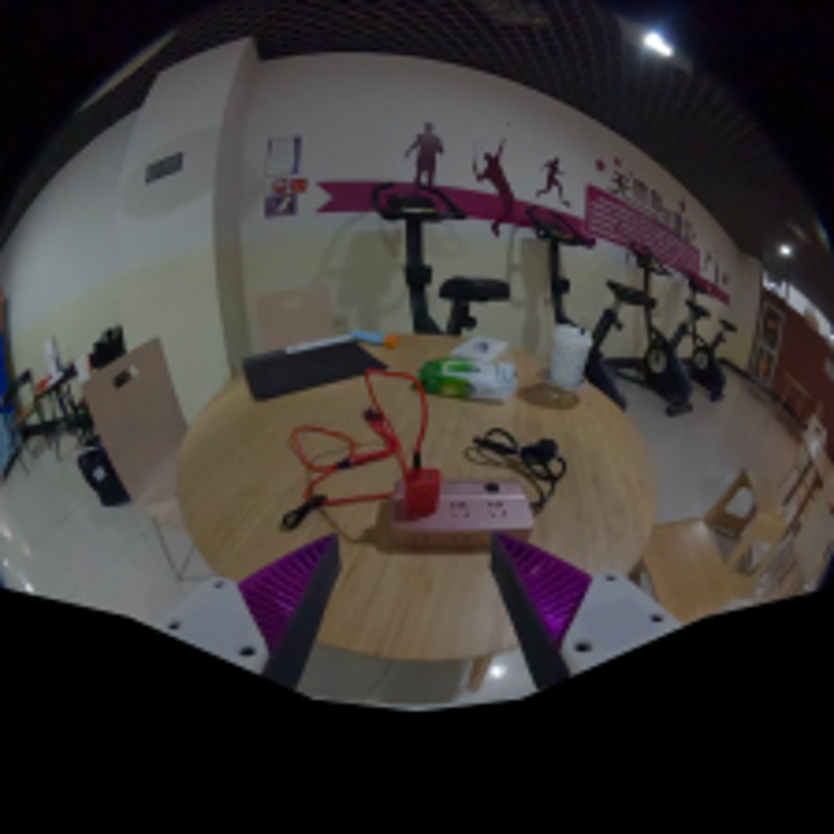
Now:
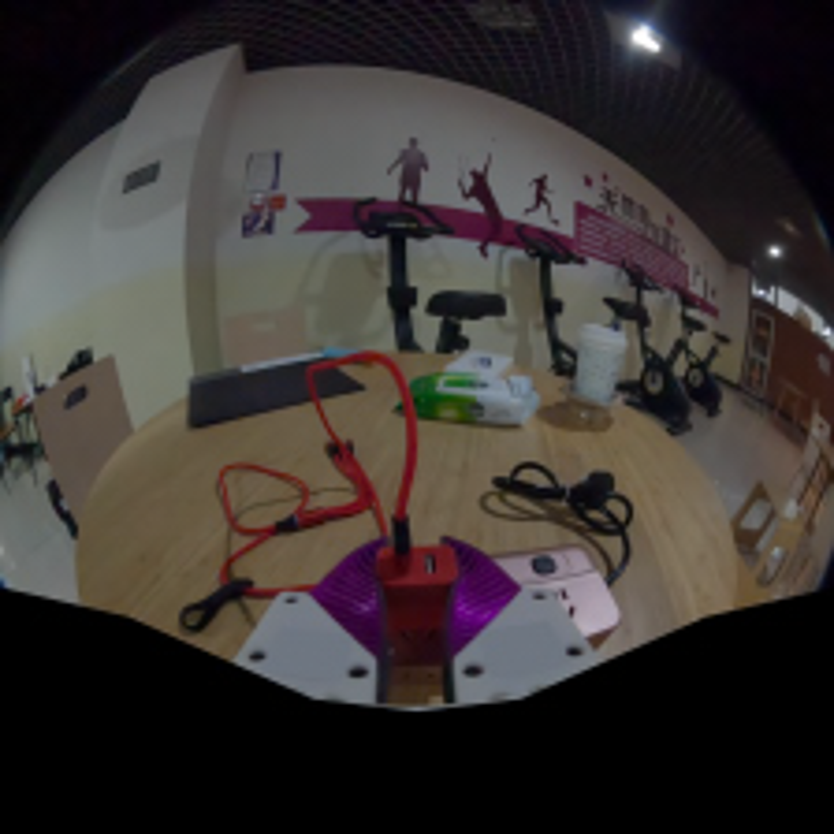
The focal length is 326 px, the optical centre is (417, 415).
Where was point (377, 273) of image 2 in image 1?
[395, 251]
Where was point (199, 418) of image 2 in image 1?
[260, 393]
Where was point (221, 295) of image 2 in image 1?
[247, 272]
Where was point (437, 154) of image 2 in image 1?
[452, 138]
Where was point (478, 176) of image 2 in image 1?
[492, 160]
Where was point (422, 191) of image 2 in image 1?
[437, 174]
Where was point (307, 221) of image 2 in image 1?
[328, 202]
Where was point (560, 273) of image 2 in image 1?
[568, 254]
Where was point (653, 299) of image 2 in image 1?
[661, 282]
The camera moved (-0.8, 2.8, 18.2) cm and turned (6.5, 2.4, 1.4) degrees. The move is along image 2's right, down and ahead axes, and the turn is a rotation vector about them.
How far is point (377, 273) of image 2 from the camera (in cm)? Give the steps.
In image 1: (395, 251)
Lens distortion: too large to triangulate
Depth by eye ≈ 188.3 cm
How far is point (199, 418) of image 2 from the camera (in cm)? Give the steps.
In image 1: (260, 393)
Lens distortion: too large to triangulate
Depth by eye ≈ 42.3 cm
